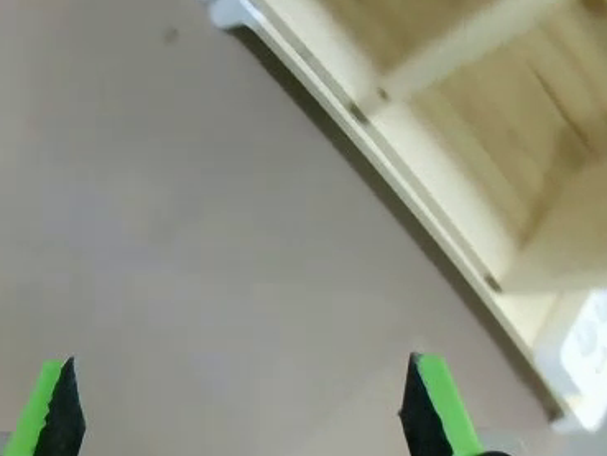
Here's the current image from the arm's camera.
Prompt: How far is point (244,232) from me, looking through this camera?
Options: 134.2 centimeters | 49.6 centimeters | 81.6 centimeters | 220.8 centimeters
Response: 49.6 centimeters

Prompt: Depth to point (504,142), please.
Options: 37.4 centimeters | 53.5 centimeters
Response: 53.5 centimeters

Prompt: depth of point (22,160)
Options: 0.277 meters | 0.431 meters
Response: 0.431 meters

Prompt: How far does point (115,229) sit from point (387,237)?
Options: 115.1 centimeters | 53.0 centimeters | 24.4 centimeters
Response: 24.4 centimeters

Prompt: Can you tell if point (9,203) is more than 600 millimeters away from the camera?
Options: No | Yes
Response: No

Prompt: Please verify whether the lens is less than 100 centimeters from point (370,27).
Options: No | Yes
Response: Yes

